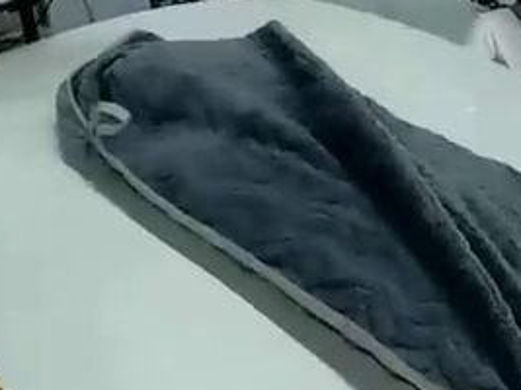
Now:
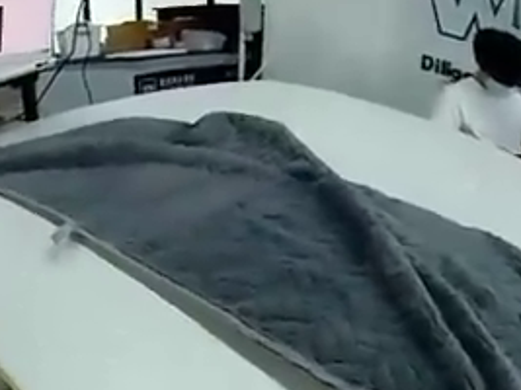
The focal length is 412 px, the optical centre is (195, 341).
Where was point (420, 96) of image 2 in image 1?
[454, 23]
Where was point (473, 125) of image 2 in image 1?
[507, 57]
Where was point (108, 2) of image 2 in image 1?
out of view
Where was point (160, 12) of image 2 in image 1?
out of view
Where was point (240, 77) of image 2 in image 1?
out of view
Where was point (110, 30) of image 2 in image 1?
out of view
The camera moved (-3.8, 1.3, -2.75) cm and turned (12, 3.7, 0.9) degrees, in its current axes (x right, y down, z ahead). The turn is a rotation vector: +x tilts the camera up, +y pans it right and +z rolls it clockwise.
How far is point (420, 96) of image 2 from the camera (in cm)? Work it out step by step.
In image 1: (454, 23)
Lens distortion: too large to triangulate
Depth: about 223.3 cm
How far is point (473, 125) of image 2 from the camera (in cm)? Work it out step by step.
In image 1: (507, 57)
Lens distortion: too large to triangulate
Depth: about 112.8 cm
